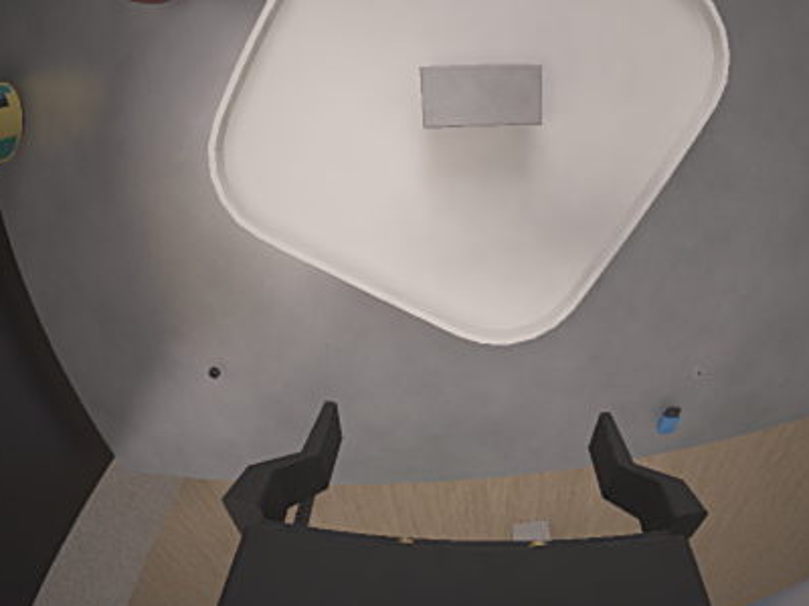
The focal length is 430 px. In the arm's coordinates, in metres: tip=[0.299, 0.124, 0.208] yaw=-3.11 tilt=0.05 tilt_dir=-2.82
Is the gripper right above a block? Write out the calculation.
Block: pixel (480, 95)
Spot straight below the gripper: (453, 256)
Error right in the image ~ 0.008 m
Error up in the image ~ 0.109 m
Image right, in the arm's axes = (cos(yaw), sin(yaw)) = (cos(-3.11), sin(-3.11)) = (-1.000, -0.032)
Image up, in the arm's axes = (-sin(yaw), cos(yaw)) = (0.032, -1.000)
Move = error right * image right + error up * image up = 0.008 * (-1.000, -0.032) + 0.109 * (0.032, -1.000) = (-0.005, -0.109) m
Goal = tip + move = (0.299, 0.124) + (-0.005, -0.109) = (0.294, 0.015) m
Length of the move = sqrt((-0.005)**2 + (-0.109)**2) = 0.109 m
Lined up (within 0.02 m)? 0.109 >= 0.02, so no
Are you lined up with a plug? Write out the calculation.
Plug: pixel (668, 421)
Spot straight below the gripper: (453, 256)
Error right in the image ~ 0.213 m
Error up in the image ~ -0.156 m
Image right, in the arm's axes = (cos(yaw), sin(yaw)) = (cos(-3.11), sin(-3.11)) = (-1.000, -0.032)
Image up, in the arm's axes = (-sin(yaw), cos(yaw)) = (0.032, -1.000)
Move = error right * image right + error up * image up = 0.213 * (-1.000, -0.032) + (-0.156) * (0.032, -1.000) = (-0.218, 0.149) m
Goal = tip + move = (0.299, 0.124) + (-0.218, 0.149) = (0.081, 0.273) m
Length of the move = sqrt((-0.218)**2 + 0.149**2) = 0.264 m
Lined up (within 0.02 m)? 0.264 >= 0.02, so no
